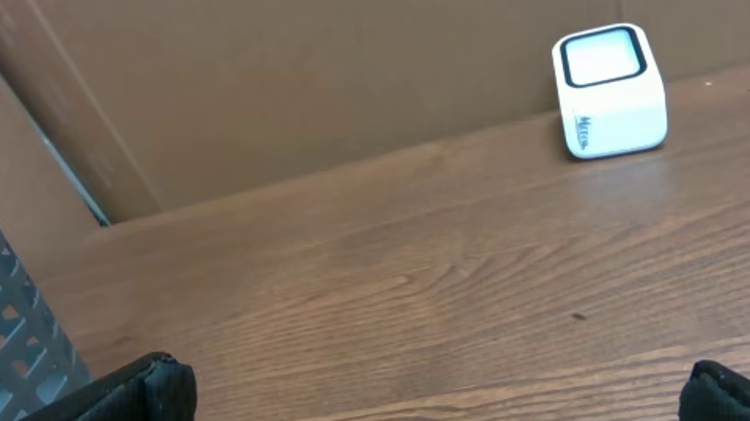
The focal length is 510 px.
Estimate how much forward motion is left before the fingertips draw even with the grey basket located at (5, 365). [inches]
5.0 inches.

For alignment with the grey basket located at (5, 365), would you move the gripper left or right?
Left.

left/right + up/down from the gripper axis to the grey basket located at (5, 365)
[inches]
8.7 inches to the left and 4.7 inches down.

